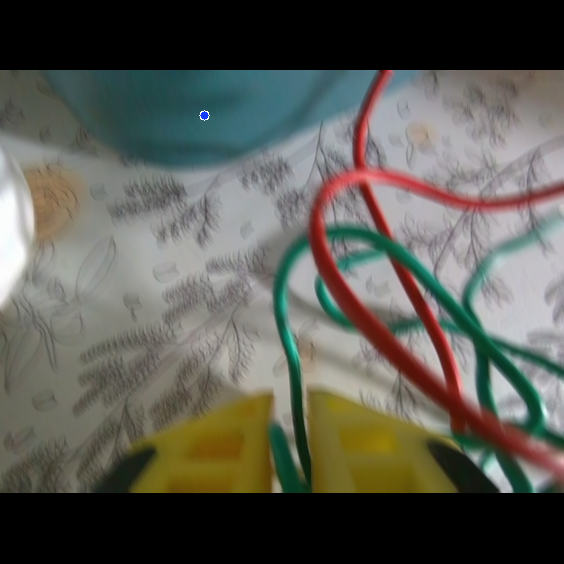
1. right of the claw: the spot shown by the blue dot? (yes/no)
no
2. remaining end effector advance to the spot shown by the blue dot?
approximately 1.6 inches
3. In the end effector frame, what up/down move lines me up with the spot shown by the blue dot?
2.8 inches up
